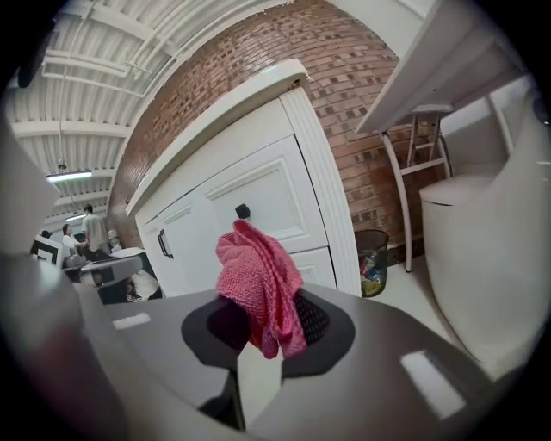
Question: Between the spot at column 182, row 194 and the spot at column 364, row 191, which is nearer the lens? Use a full sentence.
Answer: Of the two, the spot at column 364, row 191 and the spot at column 182, row 194, the one nearest the camera is the spot at column 182, row 194.

Question: For the log: distance between the black waste bin @ column 372, row 258 and the spot at column 164, row 271 in centimeters? Use a full sentence.
Answer: In the real scene, the black waste bin @ column 372, row 258 and the spot at column 164, row 271 are separated by 108.4 centimetres, point to point.

Question: Please tell me the depth of the spot at column 379, row 167 as seen from the camera. (Unit: centimeters) Use a full sentence.
Answer: The scene depth at the spot at column 379, row 167 is 53.9 centimetres.

Question: How far does the black waste bin @ column 372, row 258 lie from the point of view of this shot in centimeters? Use a full sentence.
Answer: The scene depth at the black waste bin @ column 372, row 258 is 58.8 centimetres.

Question: How far is the spot at column 227, row 117 from me, looking through this camera in centimeters? Use a full sentence.
Answer: In camera coordinates, the spot at column 227, row 117 has a depth of 22.3 centimetres.

